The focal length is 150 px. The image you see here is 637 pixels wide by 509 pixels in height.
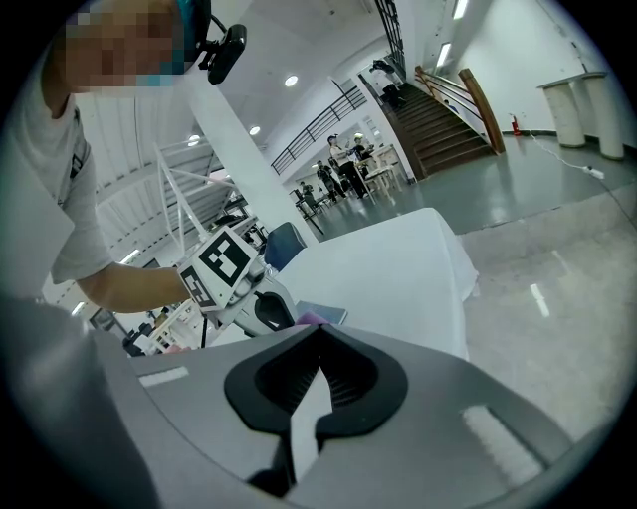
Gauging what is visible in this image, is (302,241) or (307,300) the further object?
(302,241)

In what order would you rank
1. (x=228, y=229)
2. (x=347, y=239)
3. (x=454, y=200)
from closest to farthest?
(x=228, y=229) < (x=347, y=239) < (x=454, y=200)

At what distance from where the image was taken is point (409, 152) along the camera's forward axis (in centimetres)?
186.8

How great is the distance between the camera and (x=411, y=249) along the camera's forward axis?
0.988 ft

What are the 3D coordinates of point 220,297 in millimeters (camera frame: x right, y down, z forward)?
(-114, 55, 150)

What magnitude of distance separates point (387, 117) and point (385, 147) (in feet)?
1.850

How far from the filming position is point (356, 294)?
28.8cm

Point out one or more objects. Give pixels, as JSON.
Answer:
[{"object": "notebook", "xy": [325, 315]}]

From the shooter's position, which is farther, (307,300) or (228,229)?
(307,300)

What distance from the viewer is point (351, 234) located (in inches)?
22.26

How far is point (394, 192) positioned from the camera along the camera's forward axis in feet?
7.354

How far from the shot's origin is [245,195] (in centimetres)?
113.0

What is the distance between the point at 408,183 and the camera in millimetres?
2205

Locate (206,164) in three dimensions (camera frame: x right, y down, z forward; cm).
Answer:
(-123.4, -92.5, 127.1)

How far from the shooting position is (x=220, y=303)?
5.81 inches

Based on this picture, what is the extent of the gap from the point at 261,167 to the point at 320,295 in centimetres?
118.2

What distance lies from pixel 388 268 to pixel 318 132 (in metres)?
7.156

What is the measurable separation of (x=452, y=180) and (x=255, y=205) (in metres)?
2.176
